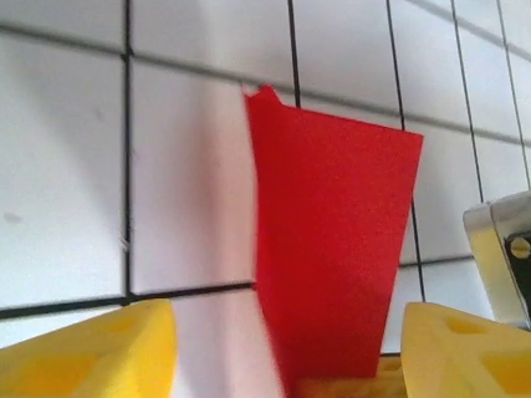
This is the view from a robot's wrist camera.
### Q: lateral offset of the red paper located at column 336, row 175 from the end effector's fingertips.
1.9cm right

### How far does the hand need to go straight ahead to be even with the red paper?
8.7cm

